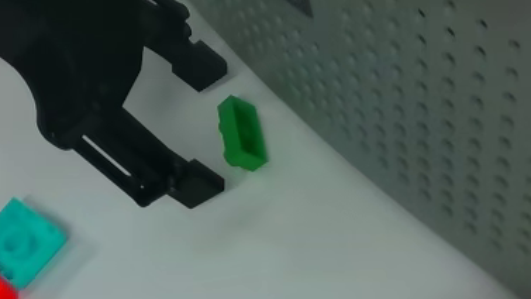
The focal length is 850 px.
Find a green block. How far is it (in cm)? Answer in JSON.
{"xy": [238, 119], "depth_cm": 37.1}
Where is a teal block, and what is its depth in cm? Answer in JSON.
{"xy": [19, 240], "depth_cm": 38.0}
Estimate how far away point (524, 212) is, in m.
0.259
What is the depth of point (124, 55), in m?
0.306
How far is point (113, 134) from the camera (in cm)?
31.6
